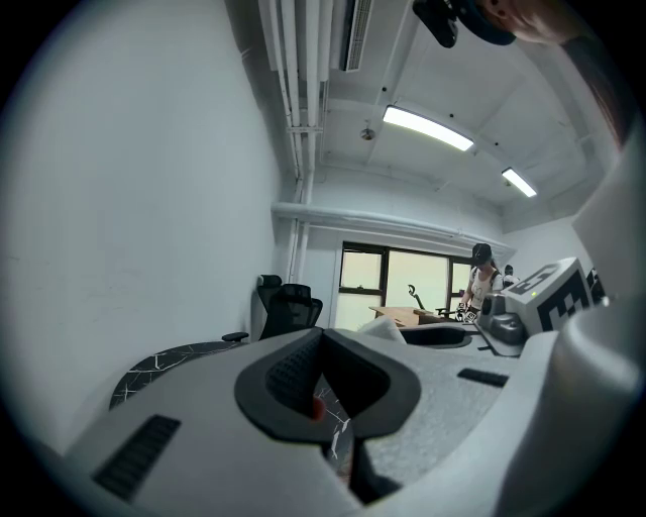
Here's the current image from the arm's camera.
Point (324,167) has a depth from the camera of 2.56 m.
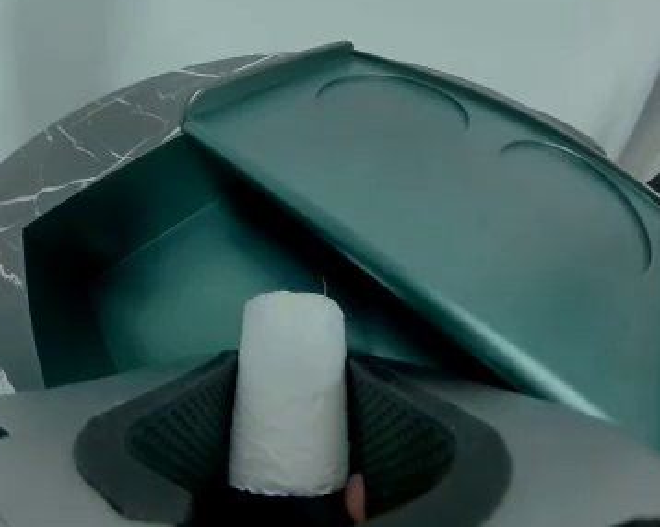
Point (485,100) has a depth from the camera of 0.13 m.
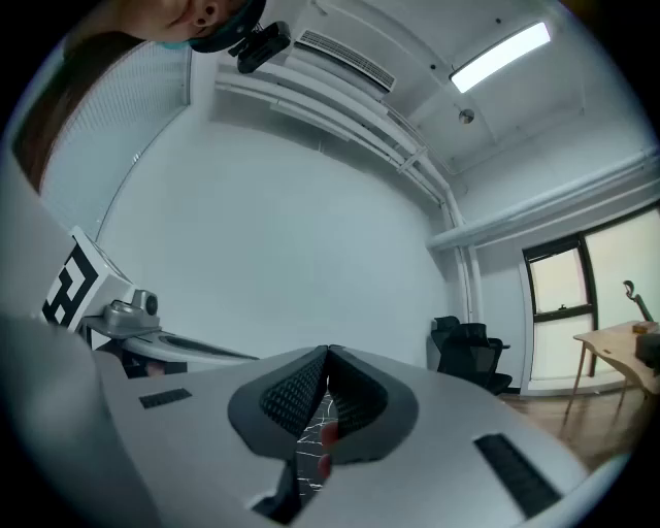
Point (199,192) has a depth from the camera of 0.75 m.
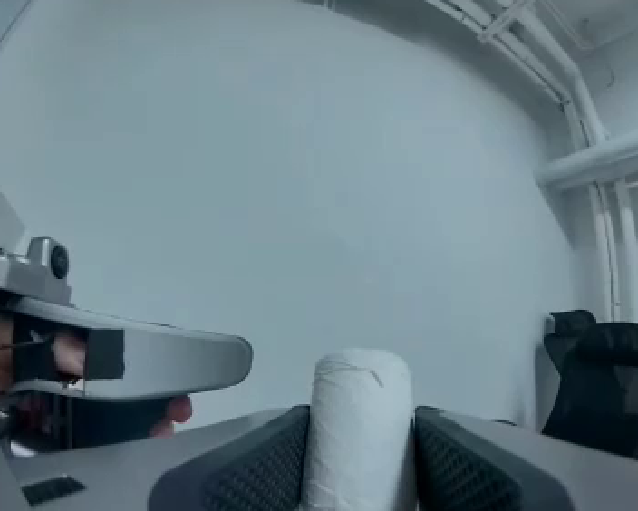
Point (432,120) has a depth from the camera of 1.27 m.
